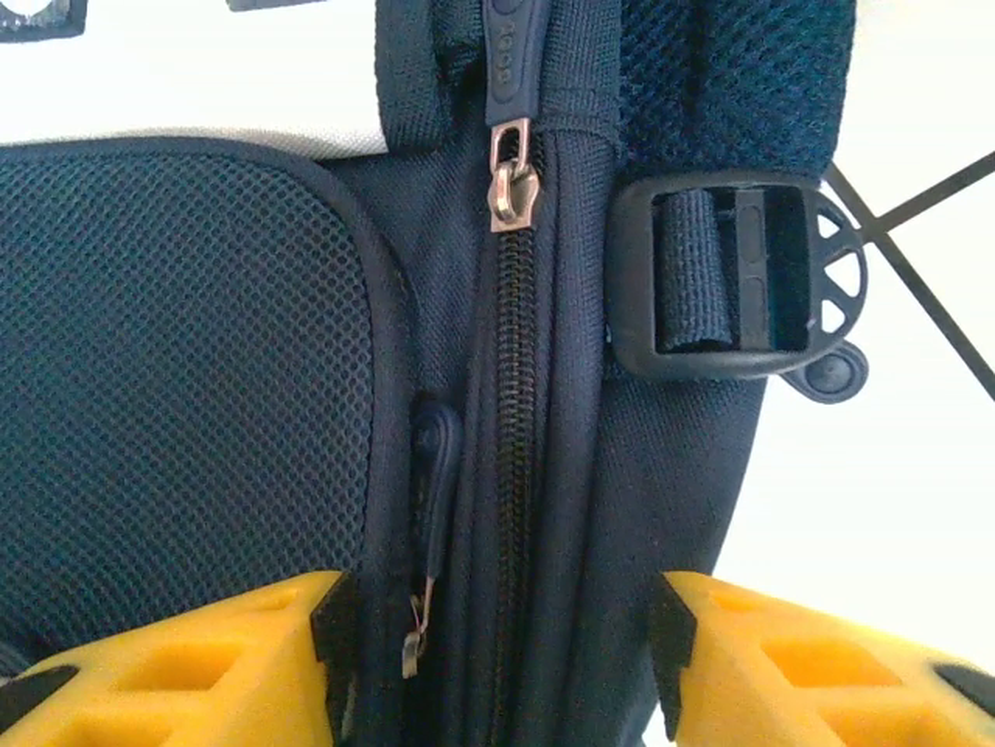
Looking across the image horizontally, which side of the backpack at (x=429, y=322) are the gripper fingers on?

right

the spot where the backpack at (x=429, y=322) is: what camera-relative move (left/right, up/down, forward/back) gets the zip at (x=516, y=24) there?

left: 0.015 m, then down: 0.050 m, then forward: 0.008 m

